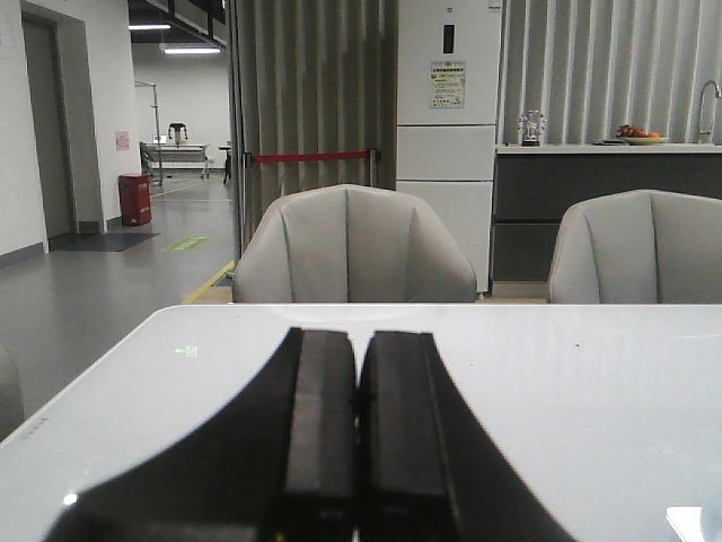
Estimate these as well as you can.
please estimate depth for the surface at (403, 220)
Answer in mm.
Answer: 1210 millimetres
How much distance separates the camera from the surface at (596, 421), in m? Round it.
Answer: 0.55 metres
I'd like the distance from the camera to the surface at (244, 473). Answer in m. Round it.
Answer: 0.07 metres
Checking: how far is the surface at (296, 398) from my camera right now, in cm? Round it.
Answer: 9 centimetres
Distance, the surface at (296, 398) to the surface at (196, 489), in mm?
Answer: 24 millimetres
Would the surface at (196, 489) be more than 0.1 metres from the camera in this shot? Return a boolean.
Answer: false
